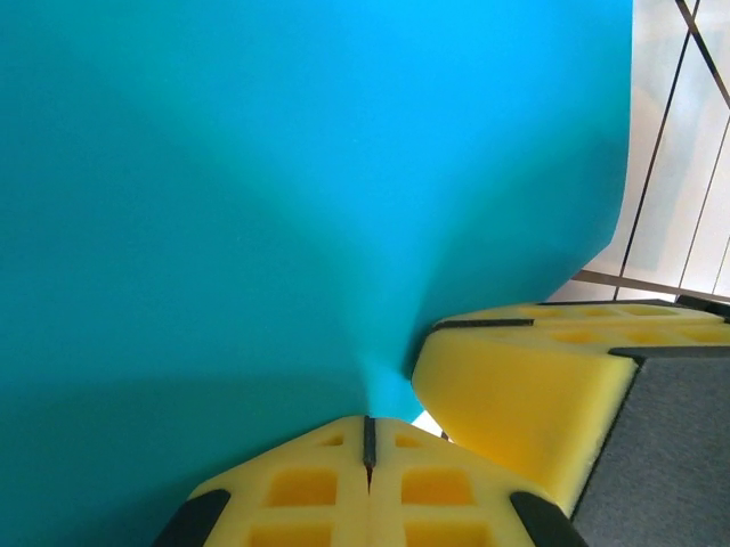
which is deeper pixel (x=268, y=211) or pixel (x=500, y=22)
pixel (x=500, y=22)
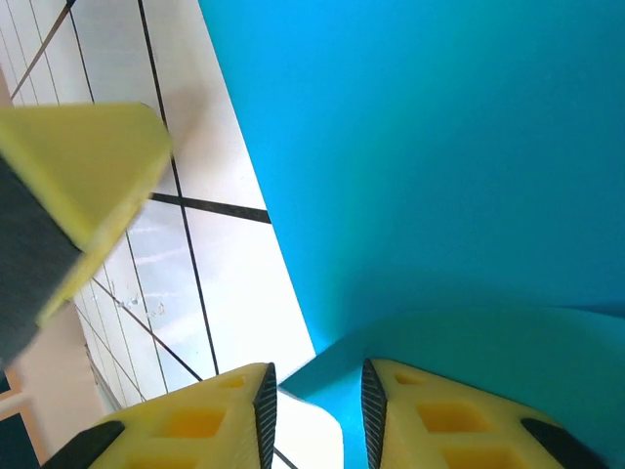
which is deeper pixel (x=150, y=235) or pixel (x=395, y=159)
pixel (x=150, y=235)
